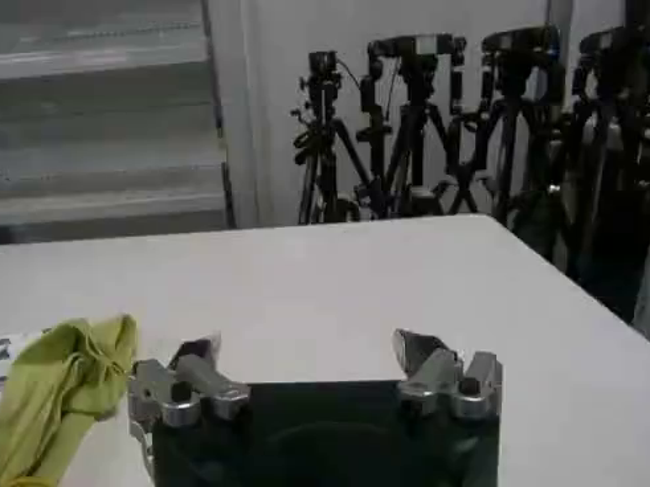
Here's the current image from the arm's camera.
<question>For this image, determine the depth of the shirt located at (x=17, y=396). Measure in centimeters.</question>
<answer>31.1 cm</answer>
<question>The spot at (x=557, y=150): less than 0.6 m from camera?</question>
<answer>nope</answer>
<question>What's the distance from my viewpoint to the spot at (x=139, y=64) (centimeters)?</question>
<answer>104.4 cm</answer>
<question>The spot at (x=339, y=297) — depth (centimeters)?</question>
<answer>47.3 cm</answer>
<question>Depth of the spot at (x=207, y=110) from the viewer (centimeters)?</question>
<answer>141.8 cm</answer>
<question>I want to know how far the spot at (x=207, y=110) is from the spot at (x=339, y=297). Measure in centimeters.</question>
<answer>113.8 cm</answer>
